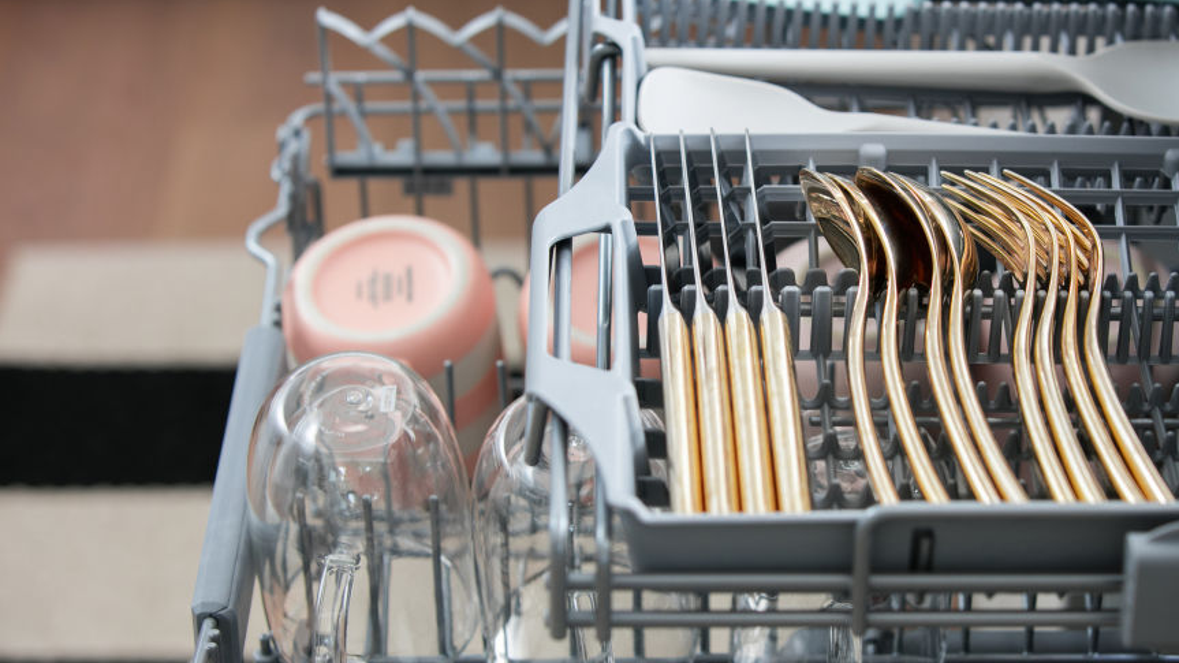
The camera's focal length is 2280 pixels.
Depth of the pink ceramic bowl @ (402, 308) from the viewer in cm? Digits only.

121.4

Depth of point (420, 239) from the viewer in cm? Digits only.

125.9

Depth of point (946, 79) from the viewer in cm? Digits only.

115.9

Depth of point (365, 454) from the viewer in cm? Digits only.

104.5

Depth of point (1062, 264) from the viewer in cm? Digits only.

96.4

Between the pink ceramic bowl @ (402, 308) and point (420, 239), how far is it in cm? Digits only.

5.9

